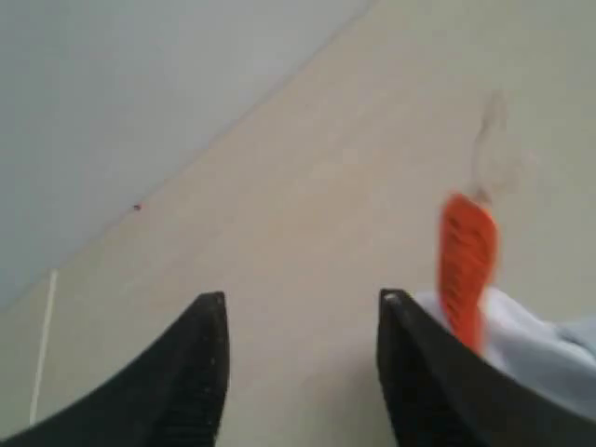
Question: Along the gripper's forward direction, how far do the fingertips have left to the thin white stick?
Answer: 11.6 inches.

Question: How far should the hand move laterally to line up with the thin white stick?
Answer: 9.3 inches left.

